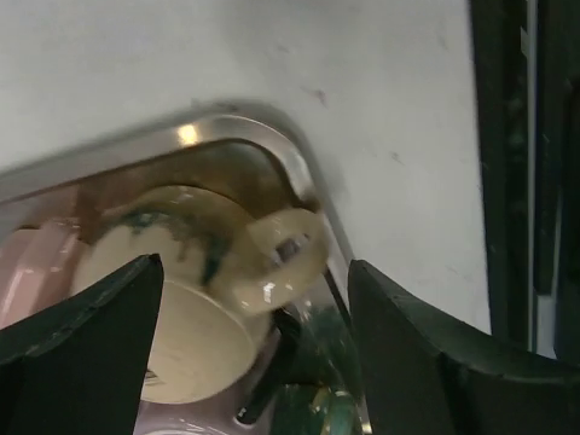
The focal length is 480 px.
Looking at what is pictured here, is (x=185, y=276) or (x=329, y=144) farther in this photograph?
(x=329, y=144)

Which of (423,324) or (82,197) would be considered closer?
(423,324)

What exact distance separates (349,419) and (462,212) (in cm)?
16.2

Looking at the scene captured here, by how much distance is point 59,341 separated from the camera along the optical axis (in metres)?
0.08

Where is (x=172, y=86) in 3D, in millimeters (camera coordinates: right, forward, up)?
(-55, 218, 61)

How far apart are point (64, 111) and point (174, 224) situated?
0.08 metres

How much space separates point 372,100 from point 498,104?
0.176 feet

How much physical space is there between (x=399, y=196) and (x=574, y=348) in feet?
0.52

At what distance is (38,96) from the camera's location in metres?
0.23

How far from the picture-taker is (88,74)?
0.22 m

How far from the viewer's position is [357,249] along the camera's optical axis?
0.897 ft

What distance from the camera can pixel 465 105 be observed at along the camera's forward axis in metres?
0.21

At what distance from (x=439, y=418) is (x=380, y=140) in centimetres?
17.1

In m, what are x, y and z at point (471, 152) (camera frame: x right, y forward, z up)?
(0.085, 0.225, 0.030)

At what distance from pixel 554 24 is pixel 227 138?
0.14 metres

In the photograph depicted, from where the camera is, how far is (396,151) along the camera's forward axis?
0.751 feet

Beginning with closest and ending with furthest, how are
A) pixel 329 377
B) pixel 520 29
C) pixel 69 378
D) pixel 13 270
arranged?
1. pixel 69 378
2. pixel 520 29
3. pixel 13 270
4. pixel 329 377

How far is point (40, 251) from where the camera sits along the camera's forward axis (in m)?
0.27

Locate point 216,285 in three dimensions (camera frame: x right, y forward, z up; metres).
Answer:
(-0.032, 0.207, -0.030)

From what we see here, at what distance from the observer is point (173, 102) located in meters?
0.22

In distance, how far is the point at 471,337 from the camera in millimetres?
86

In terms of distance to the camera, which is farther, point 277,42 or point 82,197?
point 82,197

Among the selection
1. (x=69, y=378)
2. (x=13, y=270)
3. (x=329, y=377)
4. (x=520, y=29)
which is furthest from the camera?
(x=329, y=377)
